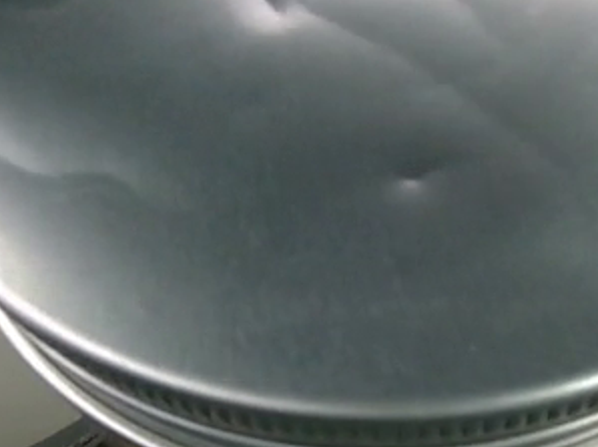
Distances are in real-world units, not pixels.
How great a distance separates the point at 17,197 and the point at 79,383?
0.015 m

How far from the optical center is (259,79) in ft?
0.192

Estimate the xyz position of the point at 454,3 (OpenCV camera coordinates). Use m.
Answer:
(0.012, -0.016, 0.059)

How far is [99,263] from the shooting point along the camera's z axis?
0.054 metres

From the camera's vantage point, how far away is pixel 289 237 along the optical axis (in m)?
0.053

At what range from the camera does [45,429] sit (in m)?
0.156

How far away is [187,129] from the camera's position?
5.8 cm

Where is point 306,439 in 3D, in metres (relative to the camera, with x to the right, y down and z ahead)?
(0.000, 0.014, 0.052)

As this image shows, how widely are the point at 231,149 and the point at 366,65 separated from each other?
0.038 ft

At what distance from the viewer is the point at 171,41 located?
0.201ft

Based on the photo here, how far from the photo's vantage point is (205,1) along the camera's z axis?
0.205ft

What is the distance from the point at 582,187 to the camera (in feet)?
0.169

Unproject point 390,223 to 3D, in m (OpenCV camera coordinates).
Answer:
(0.006, 0.000, 0.052)

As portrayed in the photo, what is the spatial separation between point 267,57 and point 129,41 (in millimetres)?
11

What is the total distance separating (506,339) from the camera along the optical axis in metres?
0.048

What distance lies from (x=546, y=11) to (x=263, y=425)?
0.036 m
